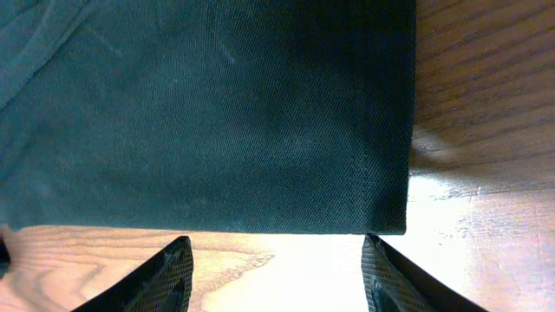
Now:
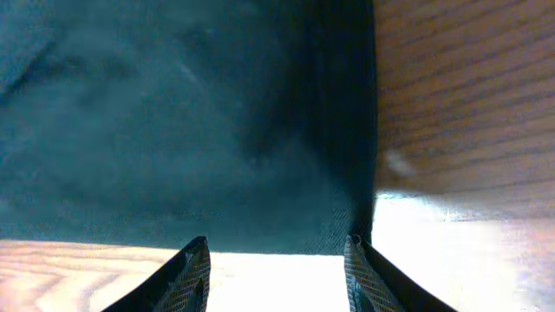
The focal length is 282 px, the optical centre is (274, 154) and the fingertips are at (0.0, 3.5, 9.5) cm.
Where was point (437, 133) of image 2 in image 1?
[466, 103]
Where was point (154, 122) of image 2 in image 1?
[188, 106]
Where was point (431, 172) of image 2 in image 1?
[461, 143]
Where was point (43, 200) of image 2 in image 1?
[81, 185]
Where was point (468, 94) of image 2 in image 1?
[499, 61]
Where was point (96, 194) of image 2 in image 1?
[131, 178]
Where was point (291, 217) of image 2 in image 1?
[321, 198]
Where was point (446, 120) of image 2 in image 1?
[475, 89]
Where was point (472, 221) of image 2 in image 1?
[506, 192]
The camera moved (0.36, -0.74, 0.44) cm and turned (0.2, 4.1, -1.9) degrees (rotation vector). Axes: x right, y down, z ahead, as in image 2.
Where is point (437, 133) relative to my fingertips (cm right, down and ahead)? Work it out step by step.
Match in image 1: (466, 103)
Lens distortion: small
With the camera's turn undone = (466, 103) rotated by (-0.2, -4.1, 1.9) degrees = (439, 112)
Shift in y = 112 − 133 = -21 px
Pixels from centre = 112 − 154 = -42 px
Depth = (focal length × move down − pixels from centre × move ahead) ÷ shift = (282 × (-0.74) − (-42) × 0.44) ÷ (-21) = (-208.68 − (-18.48)) ÷ (-21) = -190.2 ÷ (-21) = 9.1 cm
Right of the camera = (x − centre x) × depth ÷ focal length = (437 − 274) × 9.1 ÷ 282 = 5.3 cm
Down from the camera = (y − centre y) × depth ÷ focal length = (133 − 154) × 9.1 ÷ 282 = -0.7 cm
Offset = (right, down, depth) − fingertips = (5.3, -0.7, 9.1) − (0.0, 3.5, 9.5) = (5.3, -4.2, -0.4) cm
Would closing now pinch that exact spot? no
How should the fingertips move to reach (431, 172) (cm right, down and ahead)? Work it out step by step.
Match in image 1: (461, 143)
Lens distortion: small
With the camera's turn undone = (461, 143) rotated by (-0.2, -4.1, 1.9) degrees = (433, 150)
Shift in y = 150 − 172 = -22 px
Pixels from centre = 150 − 154 = -4 px
Depth = (focal length × move down − pixels from centre × move ahead) ÷ shift = (282 × (-0.74) − (-4) × 0.44) ÷ (-22) = (-208.68 − (-1.76)) ÷ (-22) = -206.92 ÷ (-22) = 9.4 cm
Right of the camera = (x − centre x) × depth ÷ focal length = (431 − 274) × 9.4 ÷ 282 = 5.2 cm
Down from the camera = (y − centre y) × depth ÷ focal length = (172 − 154) × 9.4 ÷ 282 = 0.6 cm
Offset = (right, down, depth) − fingertips = (5.2, 0.6, 9.4) − (0.0, 3.5, 9.5) = (5.2, -2.9, -0.1) cm
Would closing now pinch that exact spot? no
